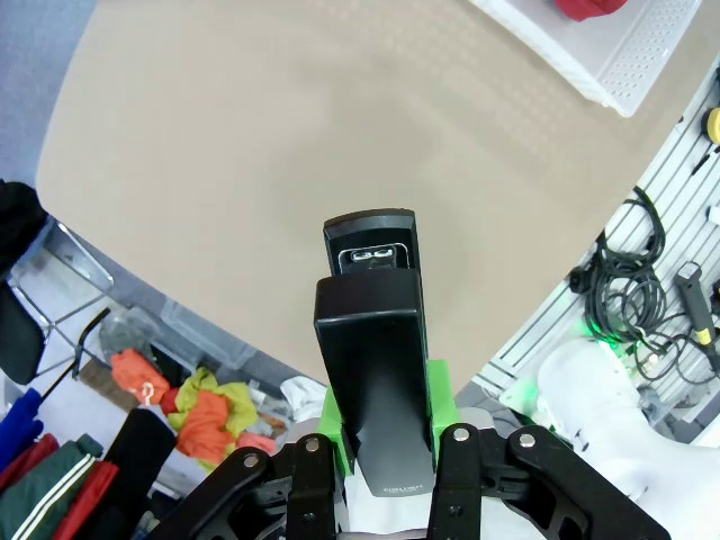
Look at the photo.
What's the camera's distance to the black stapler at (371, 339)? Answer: 10.2cm
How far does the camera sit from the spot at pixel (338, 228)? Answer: 13.4cm
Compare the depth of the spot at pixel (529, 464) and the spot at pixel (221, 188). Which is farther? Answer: the spot at pixel (221, 188)
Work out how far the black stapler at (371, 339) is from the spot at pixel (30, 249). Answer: 169.4cm
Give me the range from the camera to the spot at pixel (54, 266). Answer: 145.4cm
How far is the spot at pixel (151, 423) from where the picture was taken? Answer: 129.4cm
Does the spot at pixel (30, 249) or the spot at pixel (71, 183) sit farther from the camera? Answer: the spot at pixel (30, 249)
